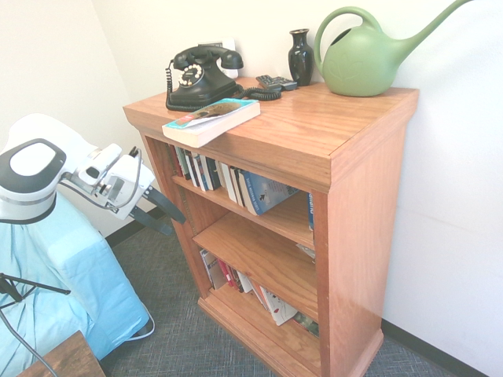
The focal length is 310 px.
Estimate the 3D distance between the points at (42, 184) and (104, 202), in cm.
16.3
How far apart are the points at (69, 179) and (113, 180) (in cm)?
9.1
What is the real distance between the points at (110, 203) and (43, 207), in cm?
12.4
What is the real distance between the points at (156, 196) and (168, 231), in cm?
12.2
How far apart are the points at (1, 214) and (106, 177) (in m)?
0.202
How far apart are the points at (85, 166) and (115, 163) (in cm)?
6.9
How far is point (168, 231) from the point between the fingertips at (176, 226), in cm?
4.0
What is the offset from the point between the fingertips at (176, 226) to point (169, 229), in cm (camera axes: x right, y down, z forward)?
-2.4, 1.1, 3.1
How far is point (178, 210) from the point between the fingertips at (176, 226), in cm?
5.5
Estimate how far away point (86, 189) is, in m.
0.604
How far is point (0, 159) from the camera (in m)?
0.502
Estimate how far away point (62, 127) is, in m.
0.587
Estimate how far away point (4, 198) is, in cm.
53.1
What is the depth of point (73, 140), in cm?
58.7
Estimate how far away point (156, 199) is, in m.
0.611
